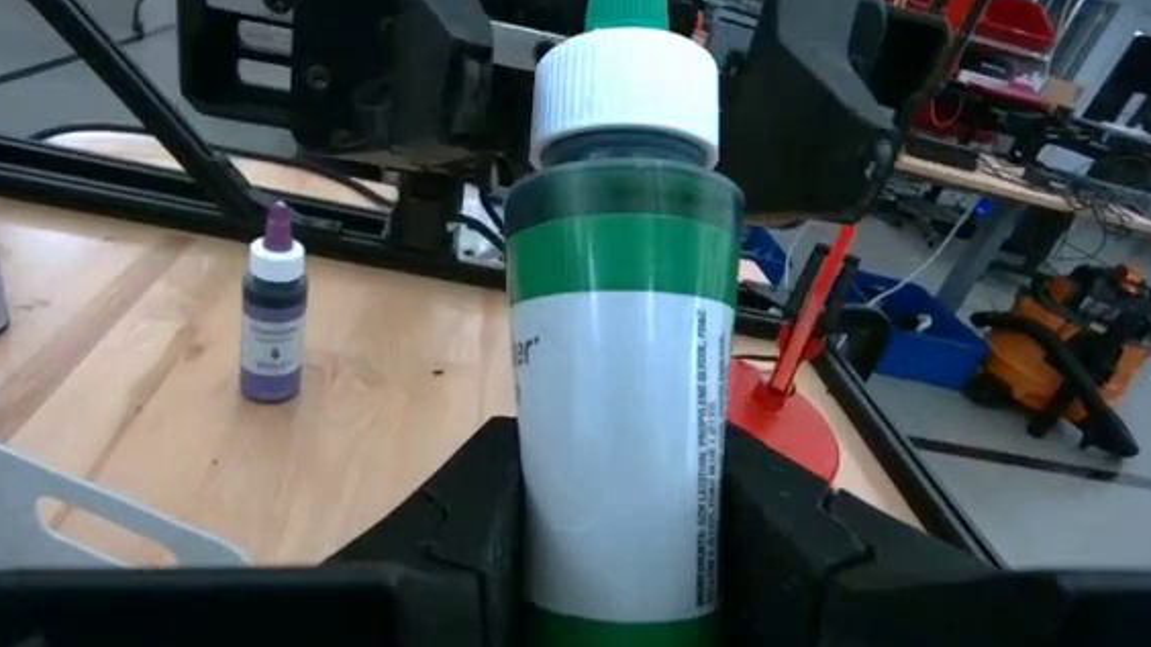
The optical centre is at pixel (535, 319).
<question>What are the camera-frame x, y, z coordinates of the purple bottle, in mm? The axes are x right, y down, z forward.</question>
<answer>(-135, -29, 342)</answer>
